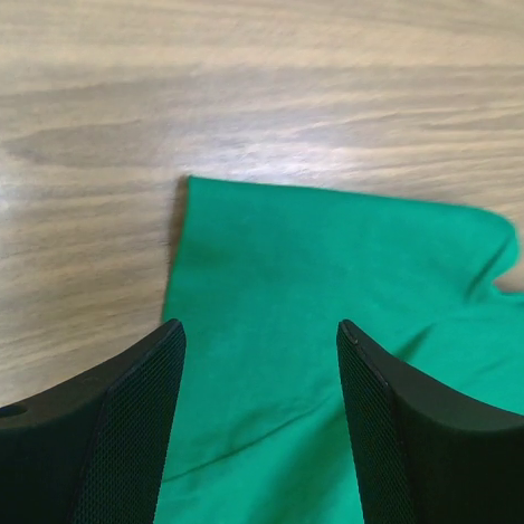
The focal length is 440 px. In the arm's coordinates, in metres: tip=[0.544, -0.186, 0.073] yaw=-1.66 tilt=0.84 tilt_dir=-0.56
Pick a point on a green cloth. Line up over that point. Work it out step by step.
Green cloth: pixel (277, 263)
Where the gripper would land: (214, 295)
Offset right in the picture ~ 0.029 m
Offset up in the picture ~ 0.013 m
Picture right, in the arm's axes = (cos(yaw), sin(yaw)) = (cos(-1.66), sin(-1.66)) = (-0.089, -0.996)
Picture up, in the arm's axes = (-sin(yaw), cos(yaw)) = (0.996, -0.089)
Move = offset right * picture right + offset up * picture up = 0.029 * (-0.089, -0.996) + 0.013 * (0.996, -0.089) = (0.010, -0.030) m
New position = tip + move = (0.544, -0.186) + (0.010, -0.030) = (0.554, -0.216) m
Distance to move = sqrt(0.010**2 + (-0.030)**2) = 0.032 m
Lined up to begin with (within 0.02 m)? 0.032 >= 0.02, so no
